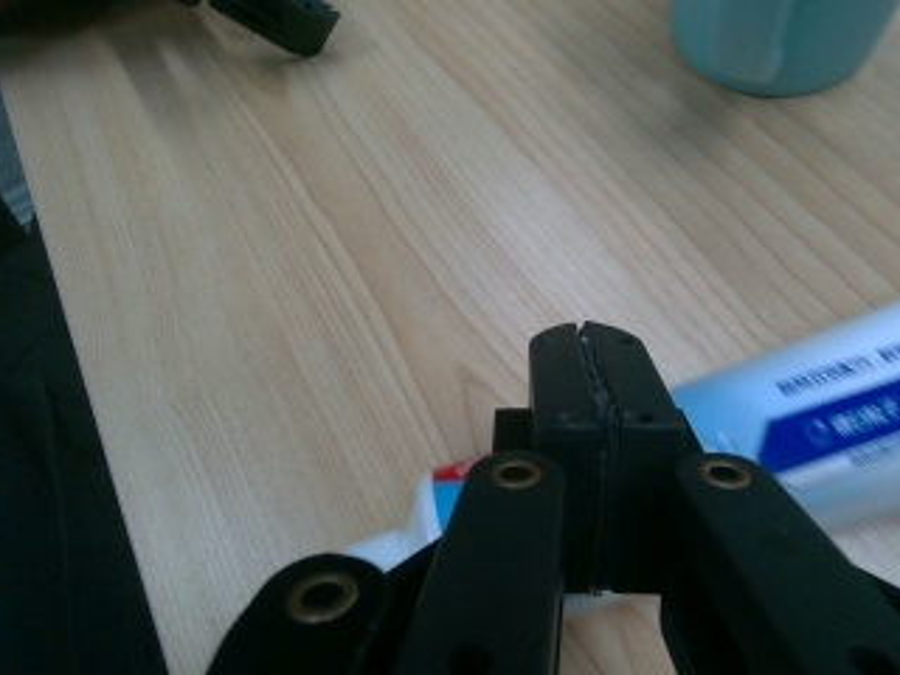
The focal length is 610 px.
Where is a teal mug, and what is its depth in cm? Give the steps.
Location: (772, 63)
Opposite edges: (676, 47), (873, 47)
Apparent size = 873 - 676 = 197 px
Actual size ≈ 6.0 cm
Depth = focal length × actual size / apparent size = 610 × 6.0 / 197 = 18.6 cm
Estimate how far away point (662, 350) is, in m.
0.168
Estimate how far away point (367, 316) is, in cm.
18.6
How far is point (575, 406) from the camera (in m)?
0.081
